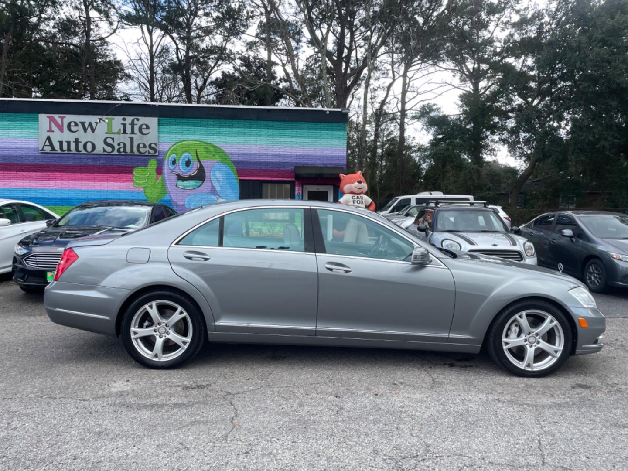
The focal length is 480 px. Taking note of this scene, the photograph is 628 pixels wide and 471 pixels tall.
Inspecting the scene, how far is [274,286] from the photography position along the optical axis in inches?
167

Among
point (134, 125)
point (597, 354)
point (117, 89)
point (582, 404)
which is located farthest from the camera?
point (117, 89)

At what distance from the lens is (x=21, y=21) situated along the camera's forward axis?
27094 mm

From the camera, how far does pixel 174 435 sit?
3152 millimetres

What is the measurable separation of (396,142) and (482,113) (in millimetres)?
5729

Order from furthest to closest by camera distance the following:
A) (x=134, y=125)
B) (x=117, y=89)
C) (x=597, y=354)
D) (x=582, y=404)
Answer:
(x=117, y=89) → (x=134, y=125) → (x=597, y=354) → (x=582, y=404)

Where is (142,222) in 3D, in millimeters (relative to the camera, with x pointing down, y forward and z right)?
(-221, 8031, -2841)

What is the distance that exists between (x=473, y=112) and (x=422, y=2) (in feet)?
29.1

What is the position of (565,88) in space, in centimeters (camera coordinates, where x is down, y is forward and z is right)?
(-789, 2594, 1350)

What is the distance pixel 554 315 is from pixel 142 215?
645cm

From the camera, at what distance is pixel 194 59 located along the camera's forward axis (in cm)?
2955

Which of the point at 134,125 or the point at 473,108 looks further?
the point at 473,108

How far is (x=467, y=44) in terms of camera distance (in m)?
28.5

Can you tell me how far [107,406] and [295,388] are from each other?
143cm

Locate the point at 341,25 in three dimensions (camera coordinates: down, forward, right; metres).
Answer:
(-11.50, 26.45, 1.51)

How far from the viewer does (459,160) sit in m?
30.8

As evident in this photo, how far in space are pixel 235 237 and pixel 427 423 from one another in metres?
2.24

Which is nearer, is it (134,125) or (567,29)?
(134,125)

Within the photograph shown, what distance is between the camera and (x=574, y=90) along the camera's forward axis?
25359 mm

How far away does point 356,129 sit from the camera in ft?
98.8

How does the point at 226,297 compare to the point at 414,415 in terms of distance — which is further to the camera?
the point at 226,297

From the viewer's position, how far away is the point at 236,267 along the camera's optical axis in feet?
13.9

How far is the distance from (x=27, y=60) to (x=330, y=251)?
97.9 ft
